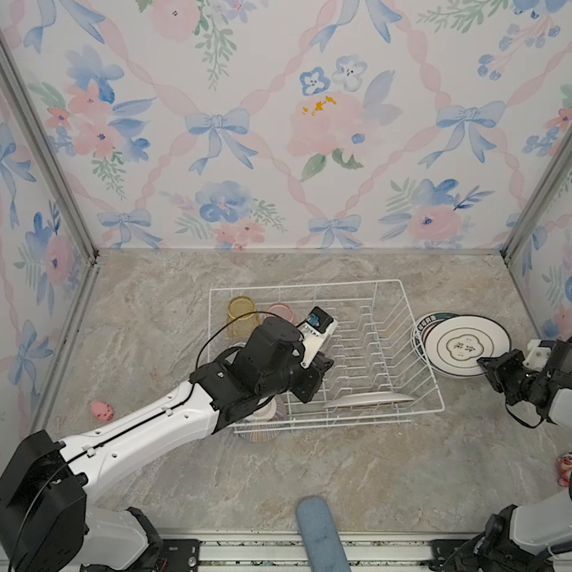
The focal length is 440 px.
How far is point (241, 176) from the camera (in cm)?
107.9
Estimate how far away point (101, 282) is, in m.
1.169
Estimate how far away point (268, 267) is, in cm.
119.8
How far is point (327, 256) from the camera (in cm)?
122.2
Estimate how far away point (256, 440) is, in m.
0.865
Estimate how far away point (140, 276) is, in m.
1.175
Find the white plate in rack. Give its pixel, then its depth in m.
(375, 397), 0.818 m
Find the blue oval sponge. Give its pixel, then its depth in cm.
(318, 531), 76.3 cm
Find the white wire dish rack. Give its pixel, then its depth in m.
(383, 366), 0.980 m
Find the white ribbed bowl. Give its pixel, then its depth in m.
(267, 412), 0.853 m
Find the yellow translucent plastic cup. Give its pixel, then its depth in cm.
(240, 306), 98.8 cm
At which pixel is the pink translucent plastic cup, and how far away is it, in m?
(280, 309), 0.968 m
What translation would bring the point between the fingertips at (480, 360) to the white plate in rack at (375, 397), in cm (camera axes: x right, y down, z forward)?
-25.8, 5.0, -13.0
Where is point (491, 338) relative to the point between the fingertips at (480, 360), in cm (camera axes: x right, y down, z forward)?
3.7, -4.6, 2.6
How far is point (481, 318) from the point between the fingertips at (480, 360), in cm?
10.6
